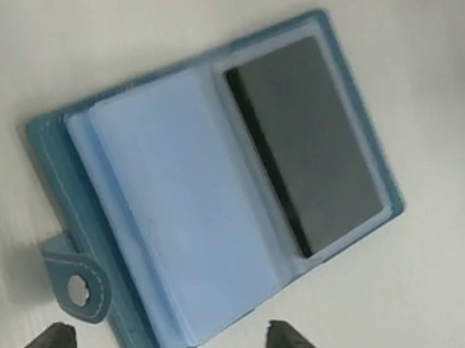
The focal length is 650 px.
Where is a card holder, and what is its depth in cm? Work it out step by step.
Pixel: (213, 170)
Edge pixels: (157, 73), (253, 307)
Apparent size = √((253 - 157)² + (307 - 73)²) = 253 px
True size ≈ 9.9 cm
Distance from the camera = focal length × true size / apparent size = 650 × 9.9 / 253 = 25.4 cm
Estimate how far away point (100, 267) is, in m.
0.23
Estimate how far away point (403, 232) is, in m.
0.32
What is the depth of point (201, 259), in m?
0.25
